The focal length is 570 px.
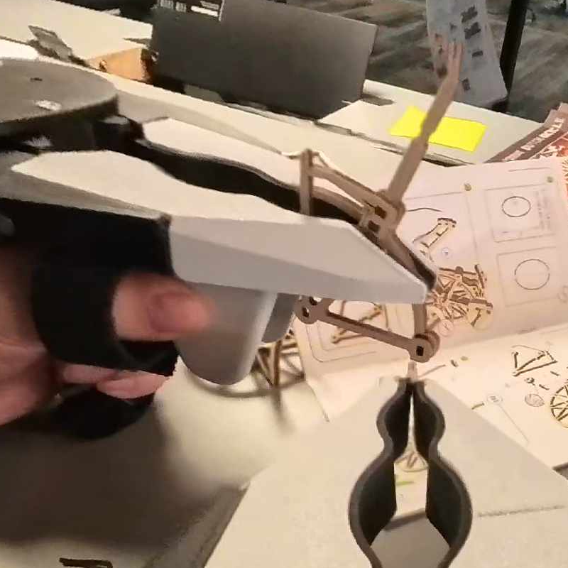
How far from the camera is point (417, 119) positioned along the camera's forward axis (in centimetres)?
57.9

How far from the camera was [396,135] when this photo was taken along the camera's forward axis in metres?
0.544

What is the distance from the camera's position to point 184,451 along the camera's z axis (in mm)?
228

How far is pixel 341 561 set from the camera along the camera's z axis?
0.075 meters

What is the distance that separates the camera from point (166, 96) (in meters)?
0.600

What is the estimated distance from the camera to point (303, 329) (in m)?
0.269

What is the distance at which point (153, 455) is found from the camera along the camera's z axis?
227 mm
